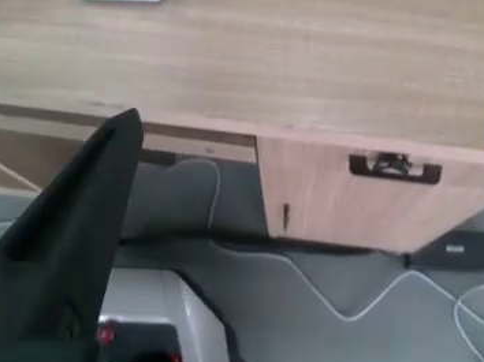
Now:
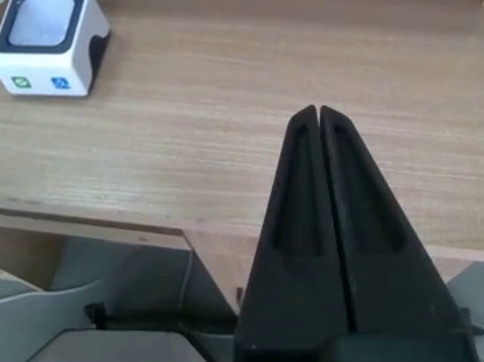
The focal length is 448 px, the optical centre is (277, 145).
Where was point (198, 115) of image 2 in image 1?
[276, 23]
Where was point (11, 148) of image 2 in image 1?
[87, 52]
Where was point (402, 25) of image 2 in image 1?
out of view
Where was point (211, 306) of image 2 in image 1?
[241, 226]
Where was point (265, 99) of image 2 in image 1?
[343, 9]
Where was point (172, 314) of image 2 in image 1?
[204, 235]
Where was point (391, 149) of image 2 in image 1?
[473, 63]
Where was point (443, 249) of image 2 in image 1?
out of view
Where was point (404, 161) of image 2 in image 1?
out of view
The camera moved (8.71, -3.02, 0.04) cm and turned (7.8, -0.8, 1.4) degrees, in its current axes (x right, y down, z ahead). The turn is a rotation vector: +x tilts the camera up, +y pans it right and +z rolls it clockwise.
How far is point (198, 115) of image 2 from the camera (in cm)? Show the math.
Same point in image 1: (276, 23)
Lens distortion: small
Without the rotation = (276, 23) rotated by (-7.8, 0.8, -1.4) degrees = (280, 87)
Shift in x = 280 - 198 = 82 px
Pixels from centre = 280 - 277 = 3 px
Depth = (focal length × move right - pixels from centre × move ahead) / shift = (448 × 8.71 - 3 × 0.04) / 82 = (3902.08 - 0.12) / 82 = 3901.96 / 82 = 47.6 cm
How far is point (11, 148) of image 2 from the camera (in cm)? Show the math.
Same point in image 1: (87, 52)
Lens distortion: small
Without the rotation = (87, 52) rotated by (-7.8, 0.8, -1.4) degrees = (96, 119)
Shift in x = 96 - 11 = 85 px
Pixels from centre = 96 - 277 = -181 px
Depth = (focal length × move right - pixels from centre × move ahead) / shift = (448 × 8.71 - (-181) × 0.04) / 85 = (3902.08 - (-7.24)) / 85 = 3909.32 / 85 = 46.0 cm
